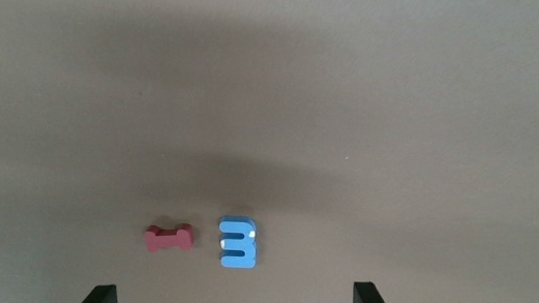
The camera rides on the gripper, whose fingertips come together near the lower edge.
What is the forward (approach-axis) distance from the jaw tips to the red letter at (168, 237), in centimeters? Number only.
11

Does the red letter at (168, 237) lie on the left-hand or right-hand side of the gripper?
left

